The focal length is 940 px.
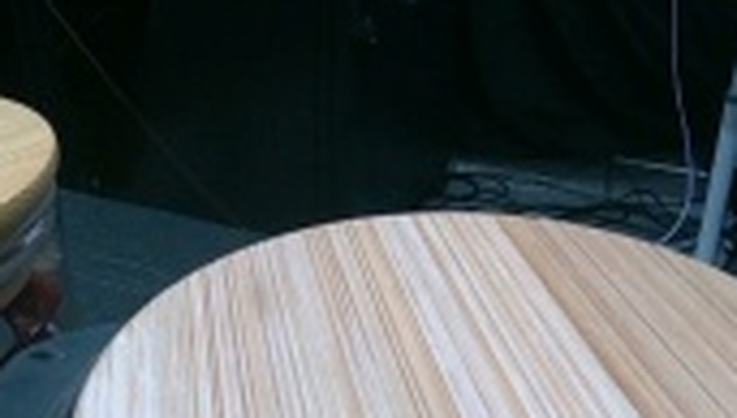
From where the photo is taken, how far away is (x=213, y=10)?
1.69 m

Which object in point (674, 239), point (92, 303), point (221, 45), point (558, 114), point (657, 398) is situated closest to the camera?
point (657, 398)

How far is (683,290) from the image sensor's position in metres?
0.08

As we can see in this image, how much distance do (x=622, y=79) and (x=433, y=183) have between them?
486 millimetres

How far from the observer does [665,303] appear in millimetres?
77

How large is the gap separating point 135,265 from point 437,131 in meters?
1.96

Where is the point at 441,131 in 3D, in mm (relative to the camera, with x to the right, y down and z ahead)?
(172, -177, 2242)

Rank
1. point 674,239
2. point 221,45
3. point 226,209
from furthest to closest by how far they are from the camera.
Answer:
point 674,239
point 226,209
point 221,45

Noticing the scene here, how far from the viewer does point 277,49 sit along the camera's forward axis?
1.68m

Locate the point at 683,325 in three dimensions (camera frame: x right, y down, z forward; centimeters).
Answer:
(2.5, 0.9, 7.4)

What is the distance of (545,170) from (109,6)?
1.13 m

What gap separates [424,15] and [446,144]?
392 mm

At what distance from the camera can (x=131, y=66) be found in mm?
1767

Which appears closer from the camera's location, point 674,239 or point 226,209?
point 226,209

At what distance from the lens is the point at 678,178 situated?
2.14m

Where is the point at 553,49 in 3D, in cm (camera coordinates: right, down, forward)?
(42.6, -36.1, 221.4)

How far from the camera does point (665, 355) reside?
0.07 metres

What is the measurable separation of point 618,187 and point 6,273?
2.23 meters

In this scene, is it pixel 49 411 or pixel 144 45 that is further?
pixel 144 45

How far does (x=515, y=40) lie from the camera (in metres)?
2.23

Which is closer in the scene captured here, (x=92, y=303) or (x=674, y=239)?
(x=92, y=303)

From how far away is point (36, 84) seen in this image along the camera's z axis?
5.139 ft

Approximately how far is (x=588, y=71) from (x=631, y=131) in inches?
6.93
